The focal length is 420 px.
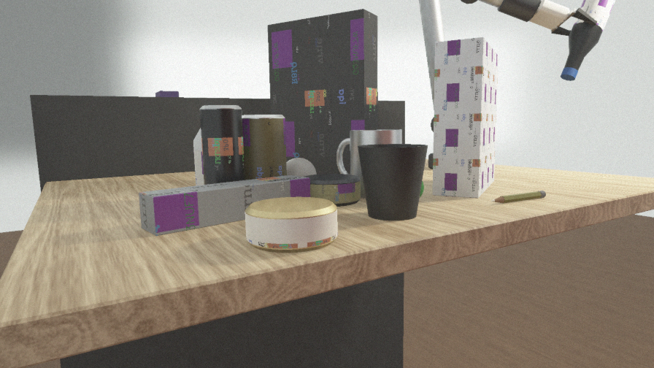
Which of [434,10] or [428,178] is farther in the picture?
[434,10]

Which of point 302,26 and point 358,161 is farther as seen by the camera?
point 302,26

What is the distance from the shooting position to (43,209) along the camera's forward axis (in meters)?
0.579

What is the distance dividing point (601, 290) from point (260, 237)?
264.9 centimetres

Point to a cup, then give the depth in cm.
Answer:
(393, 179), 45.8 cm

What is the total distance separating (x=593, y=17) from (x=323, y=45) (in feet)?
2.036

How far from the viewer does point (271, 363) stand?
120.1 centimetres

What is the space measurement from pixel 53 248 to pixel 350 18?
52.8 centimetres

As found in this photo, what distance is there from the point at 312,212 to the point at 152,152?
2.411 feet

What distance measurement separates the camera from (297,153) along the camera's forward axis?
0.773 meters

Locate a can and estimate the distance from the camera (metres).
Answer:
(291,224), 0.353 metres

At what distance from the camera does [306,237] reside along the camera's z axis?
35.8 centimetres

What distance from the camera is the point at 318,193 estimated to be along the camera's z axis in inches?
21.79

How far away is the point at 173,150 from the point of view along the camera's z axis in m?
0.999

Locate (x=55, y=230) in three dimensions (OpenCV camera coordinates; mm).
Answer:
(-292, 50, 456)

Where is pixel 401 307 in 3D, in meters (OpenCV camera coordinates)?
(0.254, 0.419, 1.436)

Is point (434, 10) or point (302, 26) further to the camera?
point (434, 10)

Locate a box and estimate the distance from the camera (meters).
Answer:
[464,117], 0.595 meters

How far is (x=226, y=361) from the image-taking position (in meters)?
1.128

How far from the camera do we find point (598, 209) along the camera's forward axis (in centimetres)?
56.0
